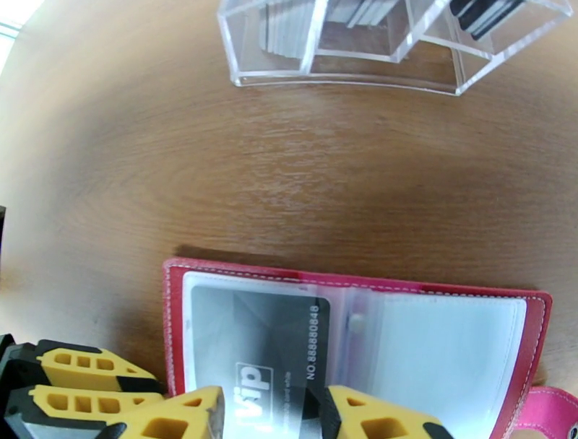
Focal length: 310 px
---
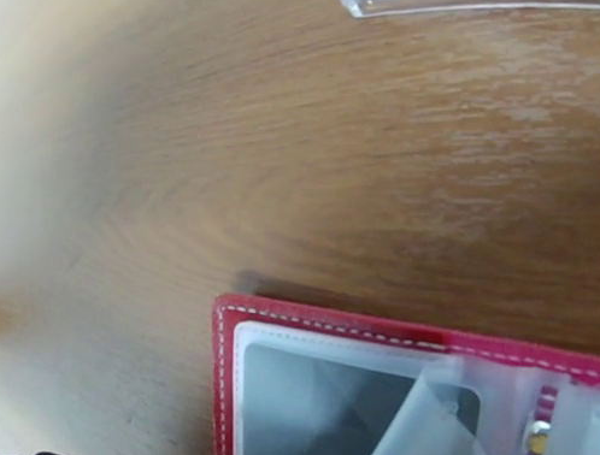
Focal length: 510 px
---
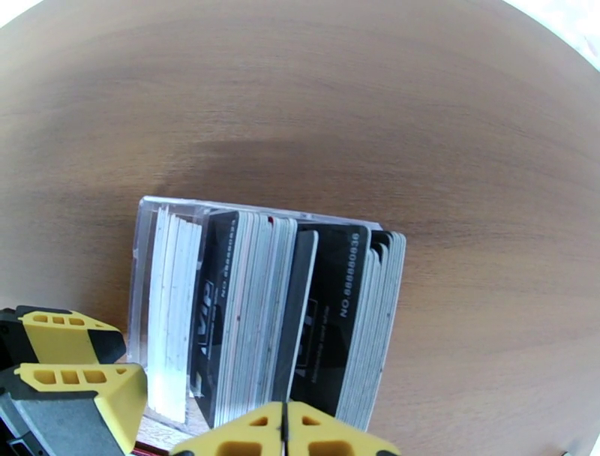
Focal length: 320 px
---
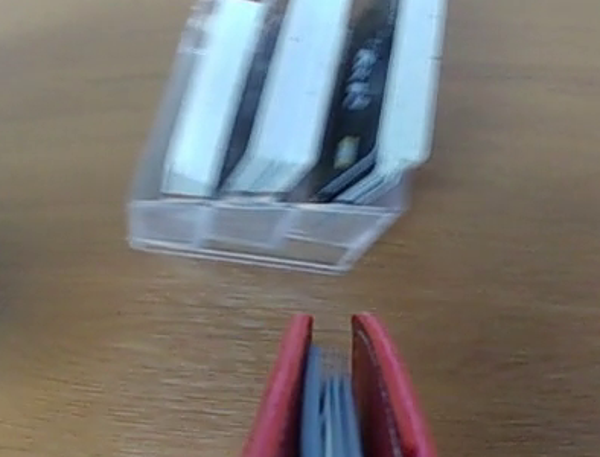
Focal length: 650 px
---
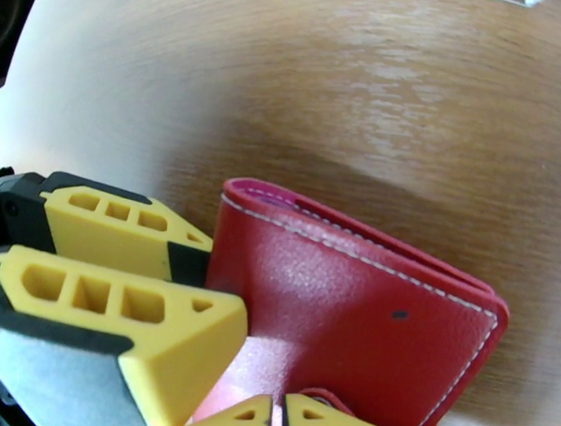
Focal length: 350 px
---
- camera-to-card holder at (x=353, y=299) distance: 7.2 centimeters
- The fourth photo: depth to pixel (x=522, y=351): 24.4 centimeters
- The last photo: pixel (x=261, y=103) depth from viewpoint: 9.4 centimeters
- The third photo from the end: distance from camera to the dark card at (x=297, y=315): 10.5 centimeters
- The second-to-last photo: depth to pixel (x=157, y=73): 31.5 centimeters
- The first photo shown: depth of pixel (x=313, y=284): 10.8 centimeters
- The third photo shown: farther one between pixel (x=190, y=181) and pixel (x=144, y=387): Pixel (x=190, y=181)
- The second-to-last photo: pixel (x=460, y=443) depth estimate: 23.3 centimeters
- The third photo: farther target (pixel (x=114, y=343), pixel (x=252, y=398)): Pixel (x=114, y=343)
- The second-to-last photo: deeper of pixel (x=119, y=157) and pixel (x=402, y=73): Pixel (x=119, y=157)
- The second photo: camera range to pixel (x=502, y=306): 8.6 centimeters
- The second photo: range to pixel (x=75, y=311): 19.1 centimeters
